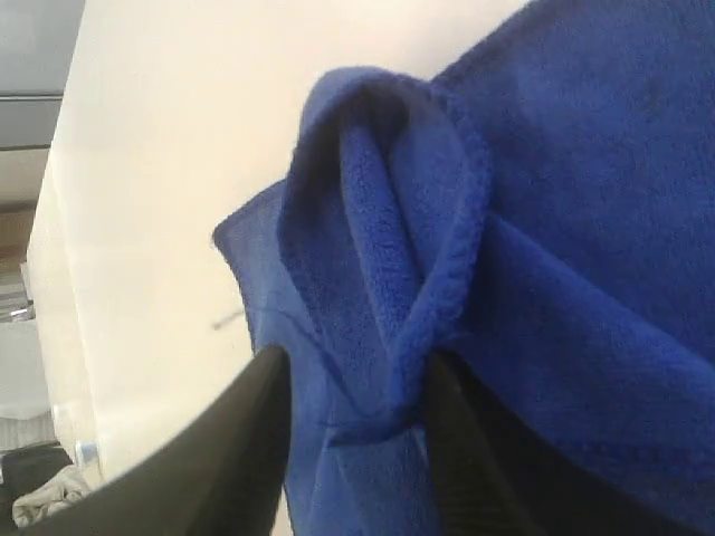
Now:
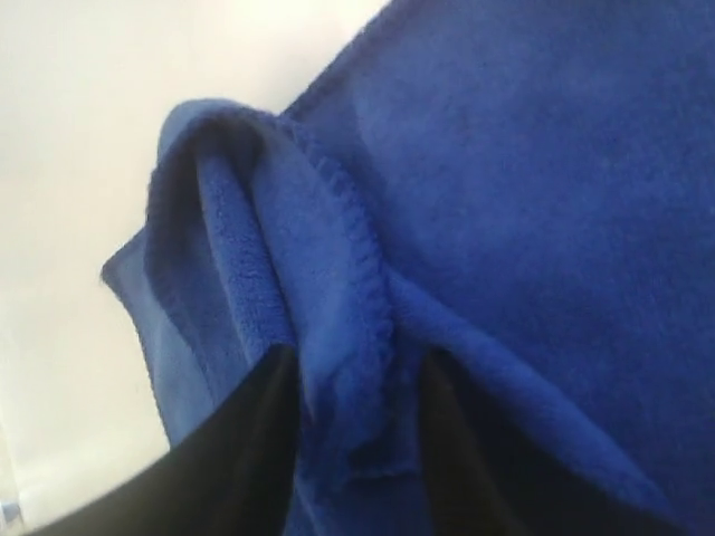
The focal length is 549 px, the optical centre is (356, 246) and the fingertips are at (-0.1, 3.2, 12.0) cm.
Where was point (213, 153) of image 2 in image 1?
[358, 123]
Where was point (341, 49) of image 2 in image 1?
[507, 17]
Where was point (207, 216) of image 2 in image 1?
[346, 184]
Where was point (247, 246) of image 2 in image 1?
[386, 216]
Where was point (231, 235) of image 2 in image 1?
[371, 204]
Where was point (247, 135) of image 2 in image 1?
[394, 105]
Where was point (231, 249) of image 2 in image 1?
[370, 218]
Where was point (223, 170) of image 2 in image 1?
[367, 140]
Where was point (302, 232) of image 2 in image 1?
[442, 208]
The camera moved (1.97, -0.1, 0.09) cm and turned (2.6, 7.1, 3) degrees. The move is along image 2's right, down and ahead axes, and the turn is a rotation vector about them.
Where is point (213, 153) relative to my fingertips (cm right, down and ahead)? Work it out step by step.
Match in image 1: (358, 123)
Lens distortion: small
Without the rotation = (358, 123) rotated by (-2.6, -7.1, -3) degrees = (284, 150)
Shift in x = 284 − 213 = 71 px
Pixels from centre = 284 − 356 = -72 px
Depth = (focal length × move right − pixels from centre × move ahead) ÷ shift = (549 × 1.97 − (-72) × 0.09) ÷ 71 = (1081.53 − (-6.48)) ÷ 71 = 1088.01 ÷ 71 = 15.3 cm
Right of the camera = (x − centre x) × depth ÷ focal length = (213 − 356) × 15.3 ÷ 549 = -4.0 cm
Down from the camera = (y − centre y) × depth ÷ focal length = (153 − 246) × 15.3 ÷ 549 = -2.6 cm
From the fingertips = (right, down, depth) − fingertips = (-4.0, -2.6, 15.3) − (-0.1, 3.2, 12.0) = (-3.9, -5.8, 3.3) cm
Between the fingers? no
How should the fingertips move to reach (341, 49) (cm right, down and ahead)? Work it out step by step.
Match in image 1: (507, 17)
Lens distortion: small
Without the rotation = (507, 17) rotated by (-2.6, -7.1, -3) degrees = (423, 45)
Shift in x = 423 − 341 = 82 px
Pixels from centre = 423 − 356 = 67 px
Depth = (focal length × move right − pixels from centre × move ahead) ÷ shift = (549 × 1.97 − 67 × 0.09) ÷ 82 = (1081.53 − 6.03) ÷ 82 = 1075.5 ÷ 82 = 13.1 cm
Right of the camera = (x − centre x) × depth ÷ focal length = (341 − 356) × 13.1 ÷ 549 = -0.4 cm
Down from the camera = (y − centre y) × depth ÷ focal length = (49 − 246) × 13.1 ÷ 549 = -4.7 cm
From the fingertips = (right, down, depth) − fingertips = (-0.4, -4.7, 13.1) − (-0.1, 3.2, 12.0) = (-0.3, -7.9, 1.1) cm
Between the fingers? no
